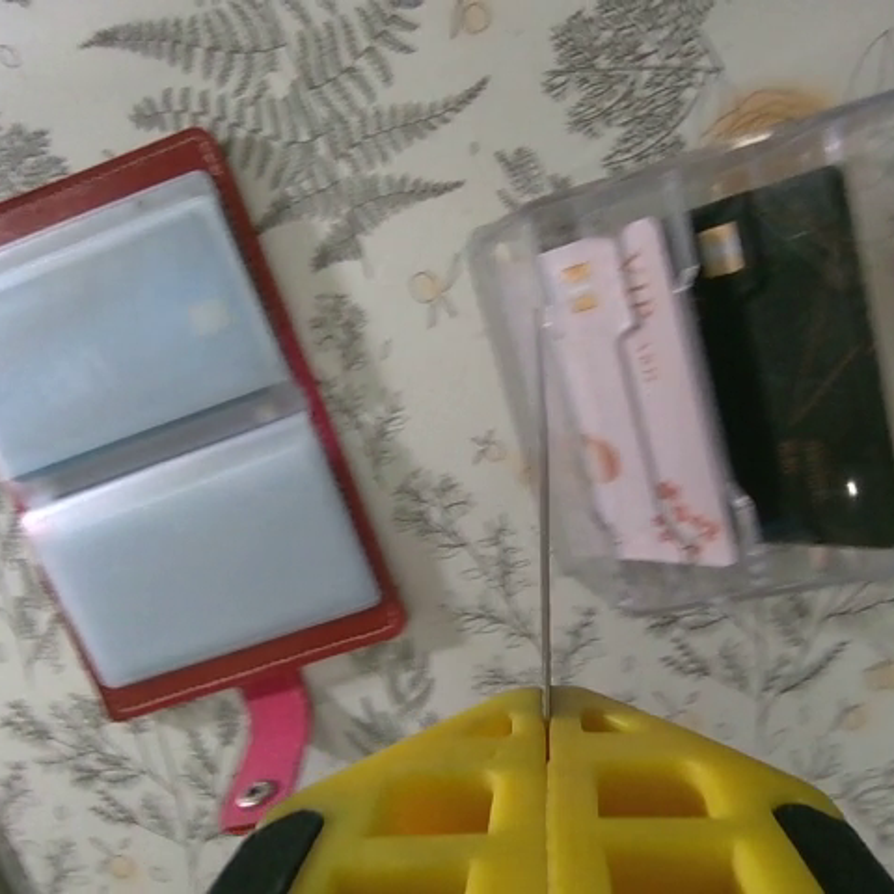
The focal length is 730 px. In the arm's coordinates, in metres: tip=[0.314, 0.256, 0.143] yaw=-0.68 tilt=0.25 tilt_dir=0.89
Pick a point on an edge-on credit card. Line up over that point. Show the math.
Edge-on credit card: at (546, 559)
Spot straight below the gripper: (538, 485)
Gap right in the picture ≈ 0.002 m
Gap up in the picture ≈ -0.022 m
Picture right, in the arm's axes = (cos(yaw), sin(yaw)) = (cos(-0.68), sin(-0.68)) = (0.778, -0.629)
Picture up, in the arm's axes = (-sin(yaw), cos(yaw)) = (0.629, 0.778)
Move = gap right × picture right + gap up × picture up = 0.002 × (0.778, -0.629) + (-0.022) × (0.629, 0.778) = (-0.012, -0.018) m
New position = tip + move = (0.314, 0.256) + (-0.012, -0.018) = (0.302, 0.238) m
Length of the move = √((-0.012)² + (-0.018)²) = 0.022 m
Lined up before the move (within 0.02 m)? 0.022 ≥ 0.02, so no
